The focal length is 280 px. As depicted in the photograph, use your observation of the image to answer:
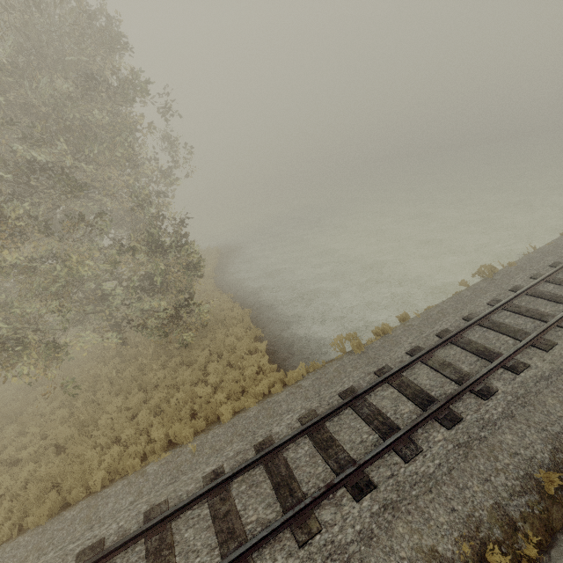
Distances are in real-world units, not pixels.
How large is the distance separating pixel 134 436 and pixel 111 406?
5.92 feet

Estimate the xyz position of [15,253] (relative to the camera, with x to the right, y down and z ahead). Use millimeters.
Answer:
(-6761, -704, 7152)

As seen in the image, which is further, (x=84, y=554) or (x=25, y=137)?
(x=25, y=137)

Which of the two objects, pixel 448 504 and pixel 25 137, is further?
pixel 25 137

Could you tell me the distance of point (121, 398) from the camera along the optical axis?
438 inches

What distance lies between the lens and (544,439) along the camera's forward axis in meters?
6.26

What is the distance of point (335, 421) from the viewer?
7641mm

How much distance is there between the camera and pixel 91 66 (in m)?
9.76

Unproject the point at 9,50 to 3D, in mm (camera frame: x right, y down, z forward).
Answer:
(-6801, -5768, 7031)

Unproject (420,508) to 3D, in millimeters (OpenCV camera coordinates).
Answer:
(2784, 4541, 5621)

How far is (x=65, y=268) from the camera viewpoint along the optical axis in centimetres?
845

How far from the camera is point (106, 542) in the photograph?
6.21 meters

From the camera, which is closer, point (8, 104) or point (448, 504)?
point (448, 504)

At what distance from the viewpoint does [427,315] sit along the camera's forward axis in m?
11.2

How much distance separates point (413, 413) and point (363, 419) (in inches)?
51.0

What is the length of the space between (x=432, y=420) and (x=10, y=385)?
1810 cm

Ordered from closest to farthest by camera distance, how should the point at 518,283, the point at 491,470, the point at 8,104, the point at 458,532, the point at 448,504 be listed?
the point at 458,532 < the point at 448,504 < the point at 491,470 < the point at 8,104 < the point at 518,283

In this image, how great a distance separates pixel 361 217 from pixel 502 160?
30.4m

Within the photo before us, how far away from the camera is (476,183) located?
3403cm

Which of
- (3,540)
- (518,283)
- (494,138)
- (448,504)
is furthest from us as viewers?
(494,138)

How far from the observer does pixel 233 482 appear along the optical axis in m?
6.77
